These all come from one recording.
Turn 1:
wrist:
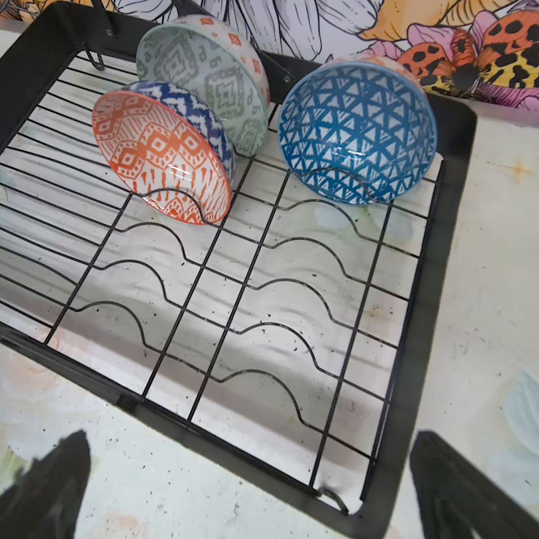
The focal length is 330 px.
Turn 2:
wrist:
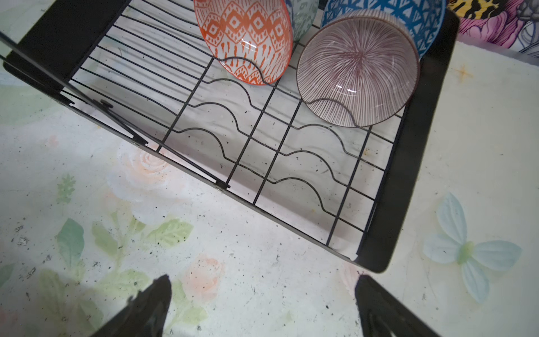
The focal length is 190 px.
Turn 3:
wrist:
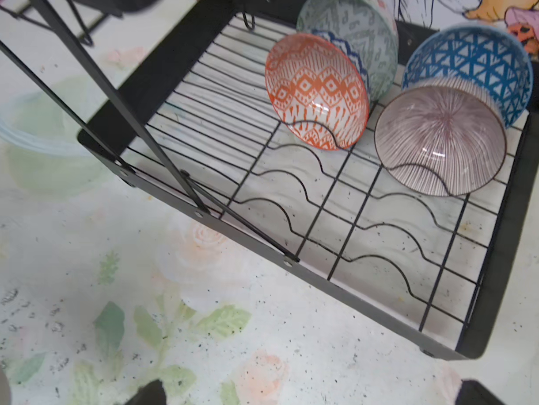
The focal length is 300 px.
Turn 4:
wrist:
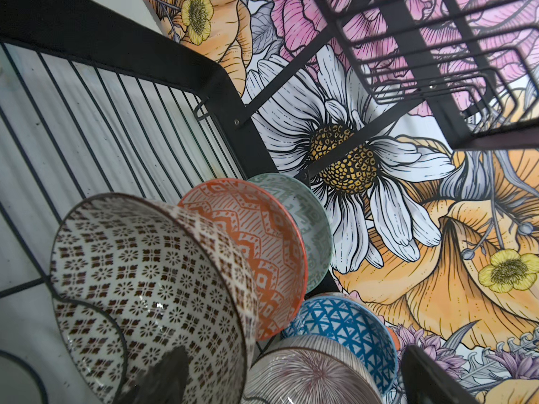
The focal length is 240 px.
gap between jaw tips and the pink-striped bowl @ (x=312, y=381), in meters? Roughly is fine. 0.16 metres
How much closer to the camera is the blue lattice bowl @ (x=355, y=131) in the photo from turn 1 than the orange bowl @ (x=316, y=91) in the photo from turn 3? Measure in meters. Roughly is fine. 0.05 metres
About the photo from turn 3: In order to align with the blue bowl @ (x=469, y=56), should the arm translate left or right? right
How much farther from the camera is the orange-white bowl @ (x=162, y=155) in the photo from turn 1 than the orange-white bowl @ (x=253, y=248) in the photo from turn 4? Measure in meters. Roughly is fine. 0.07 metres
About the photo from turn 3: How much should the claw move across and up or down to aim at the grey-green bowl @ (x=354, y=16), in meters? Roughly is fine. right: 0.05 metres, up: 0.14 metres
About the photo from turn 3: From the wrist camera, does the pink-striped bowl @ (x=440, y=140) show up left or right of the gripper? right
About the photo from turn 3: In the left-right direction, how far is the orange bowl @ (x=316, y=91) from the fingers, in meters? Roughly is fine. right: 0.01 metres
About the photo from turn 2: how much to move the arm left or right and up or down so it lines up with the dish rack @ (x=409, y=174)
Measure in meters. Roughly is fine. right: 0.14 metres, up: 0.01 metres
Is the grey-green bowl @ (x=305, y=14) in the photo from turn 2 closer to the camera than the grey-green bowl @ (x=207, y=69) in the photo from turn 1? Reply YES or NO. YES
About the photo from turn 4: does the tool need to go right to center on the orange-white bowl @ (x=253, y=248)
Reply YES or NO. NO
